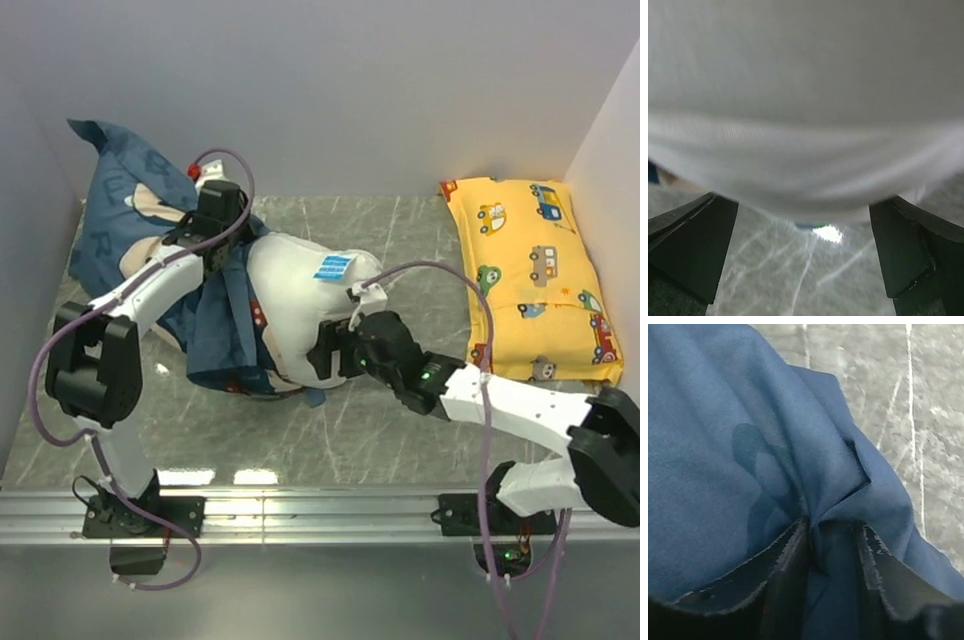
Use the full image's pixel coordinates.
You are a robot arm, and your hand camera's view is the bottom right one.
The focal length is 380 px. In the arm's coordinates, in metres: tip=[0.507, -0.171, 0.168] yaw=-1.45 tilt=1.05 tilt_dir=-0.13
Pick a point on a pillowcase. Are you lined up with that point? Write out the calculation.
Pillowcase: pixel (685, 443)
Where the gripper would land, going straight down: (824, 528)
Error right in the picture ≈ -0.056 m
Error up in the picture ≈ 0.036 m
Picture right, in the arm's axes = (cos(yaw), sin(yaw)) = (cos(-1.45), sin(-1.45)) = (0.121, -0.993)
Picture up, in the arm's axes = (-sin(yaw), cos(yaw)) = (0.993, 0.121)
Move = error right × picture right + error up × picture up = -0.056 × (0.121, -0.993) + 0.036 × (0.993, 0.121) = (0.029, 0.060) m
New position = tip + move = (0.507, -0.171) + (0.029, 0.060) = (0.536, -0.111) m
Distance to move = √(0.029² + 0.060²) = 0.067 m
Lined up (within 0.02 m)? 0.067 ≥ 0.02, so no
